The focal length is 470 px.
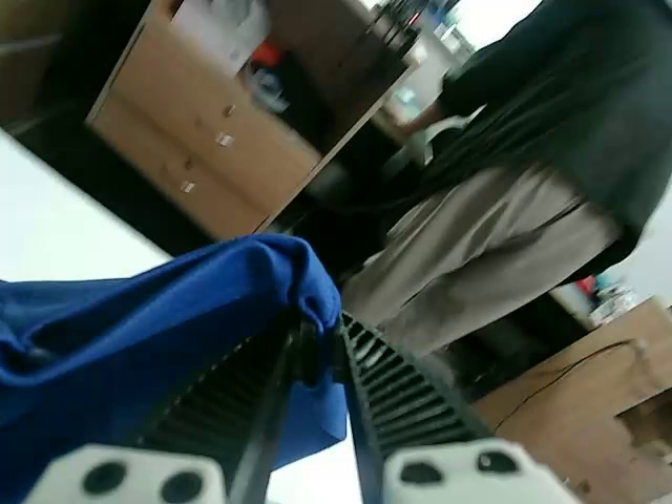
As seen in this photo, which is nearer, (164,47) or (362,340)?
(362,340)

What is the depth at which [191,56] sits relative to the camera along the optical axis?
1349 mm

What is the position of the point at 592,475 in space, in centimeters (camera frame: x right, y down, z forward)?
(87.2, 78.7, 167.5)

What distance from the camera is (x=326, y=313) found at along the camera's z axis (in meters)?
0.135

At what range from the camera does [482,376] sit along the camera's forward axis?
2.409 metres

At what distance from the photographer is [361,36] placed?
144.4cm

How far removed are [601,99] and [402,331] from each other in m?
0.763

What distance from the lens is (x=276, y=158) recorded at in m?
1.381

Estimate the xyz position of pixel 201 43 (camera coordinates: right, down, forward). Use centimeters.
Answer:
(-43.0, -62.0, 141.2)

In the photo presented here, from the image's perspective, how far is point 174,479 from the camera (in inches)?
2.78

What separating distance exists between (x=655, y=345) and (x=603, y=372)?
196mm

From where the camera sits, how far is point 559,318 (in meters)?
2.100

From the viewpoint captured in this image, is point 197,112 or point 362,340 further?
point 197,112

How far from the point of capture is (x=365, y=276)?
135.4 centimetres

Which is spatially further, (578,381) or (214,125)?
(578,381)

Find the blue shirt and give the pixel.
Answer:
[137, 326]

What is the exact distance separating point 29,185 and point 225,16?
1154 millimetres

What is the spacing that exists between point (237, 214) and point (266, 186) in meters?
0.137
